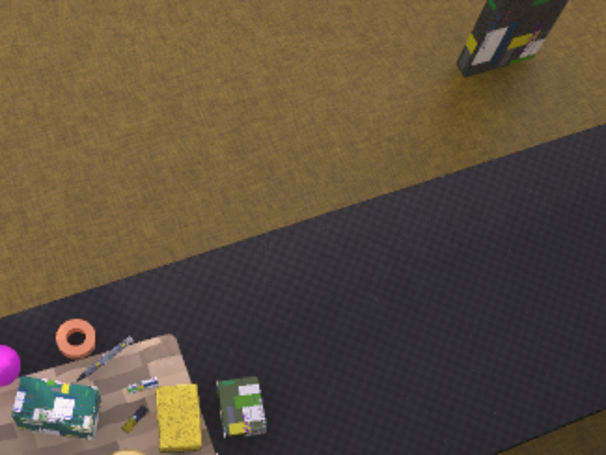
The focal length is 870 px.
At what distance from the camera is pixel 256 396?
54.33 inches

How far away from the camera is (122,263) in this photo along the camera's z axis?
86.28 inches

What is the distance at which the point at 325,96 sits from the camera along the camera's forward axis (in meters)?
2.532

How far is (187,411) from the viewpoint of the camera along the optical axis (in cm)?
134.5

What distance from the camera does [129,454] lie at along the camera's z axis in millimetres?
1297

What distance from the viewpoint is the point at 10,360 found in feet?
4.305

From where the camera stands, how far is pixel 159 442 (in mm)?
1329

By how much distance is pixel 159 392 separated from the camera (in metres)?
1.353
